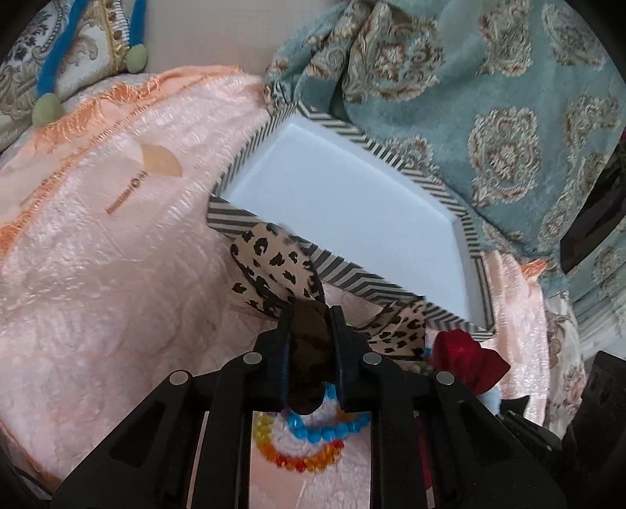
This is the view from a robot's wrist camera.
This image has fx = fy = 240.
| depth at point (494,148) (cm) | 33.5 |
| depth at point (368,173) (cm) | 31.8 |
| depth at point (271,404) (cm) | 6.5 |
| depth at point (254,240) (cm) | 12.8 |
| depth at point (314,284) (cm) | 12.6 |
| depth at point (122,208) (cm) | 15.9 |
